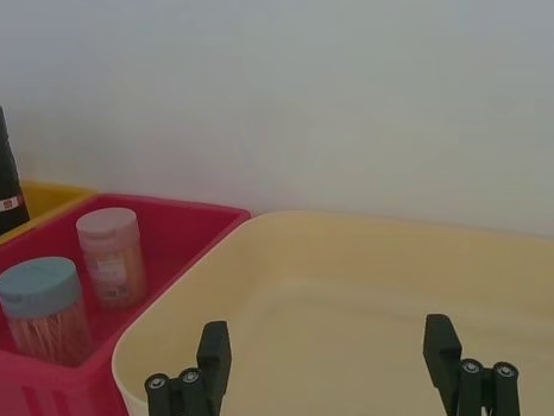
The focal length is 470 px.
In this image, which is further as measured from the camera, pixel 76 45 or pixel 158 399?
pixel 76 45

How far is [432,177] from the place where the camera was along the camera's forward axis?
1.266 feet

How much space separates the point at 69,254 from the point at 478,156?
38.1 centimetres

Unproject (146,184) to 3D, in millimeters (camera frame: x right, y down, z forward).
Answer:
(-135, -24, 499)

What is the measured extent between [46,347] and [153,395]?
0.723 feet

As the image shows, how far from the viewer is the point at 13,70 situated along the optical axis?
1.658 feet

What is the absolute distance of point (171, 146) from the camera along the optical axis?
0.47 m

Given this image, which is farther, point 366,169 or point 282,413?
point 366,169

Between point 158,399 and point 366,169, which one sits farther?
point 366,169

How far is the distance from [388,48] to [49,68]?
0.34 metres

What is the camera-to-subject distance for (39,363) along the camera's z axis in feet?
0.87

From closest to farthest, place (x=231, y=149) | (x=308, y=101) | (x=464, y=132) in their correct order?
1. (x=464, y=132)
2. (x=308, y=101)
3. (x=231, y=149)

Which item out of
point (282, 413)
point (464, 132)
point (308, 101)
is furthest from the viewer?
point (308, 101)

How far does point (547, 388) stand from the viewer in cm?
30.0

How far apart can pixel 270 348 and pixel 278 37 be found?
255mm

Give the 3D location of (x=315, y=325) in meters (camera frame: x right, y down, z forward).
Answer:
(0.033, 0.099, 0.391)

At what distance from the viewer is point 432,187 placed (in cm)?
38.9

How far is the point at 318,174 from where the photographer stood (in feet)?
1.40

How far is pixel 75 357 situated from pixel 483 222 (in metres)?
0.33

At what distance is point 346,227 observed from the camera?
16.16 inches

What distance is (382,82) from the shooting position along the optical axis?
1.227 ft

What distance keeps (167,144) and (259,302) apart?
18.4 centimetres

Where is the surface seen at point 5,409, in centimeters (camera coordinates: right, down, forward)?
(-16.8, 12.5, 29.3)
